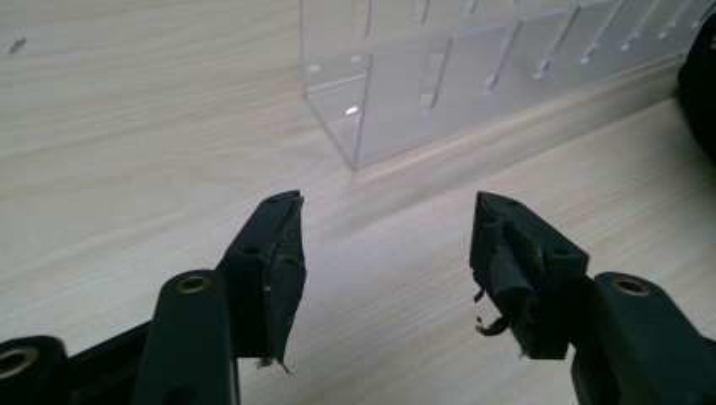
For this image, determine the depth of the surface at (468, 159). (Unit: centimeters) Answer in JSON.
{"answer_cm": 21}

The surface at (397, 151) vs the surface at (683, 76), which is nearer the lens? Answer in JSON.
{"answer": "surface at (397, 151)"}

how far away is the surface at (343, 375) from the camera in this shot
(Unit: centimeters) Answer in JSON.
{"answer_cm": 14}

quick q: the surface at (409, 334) under 30 centimeters from the cam? Answer in JSON.
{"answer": true}

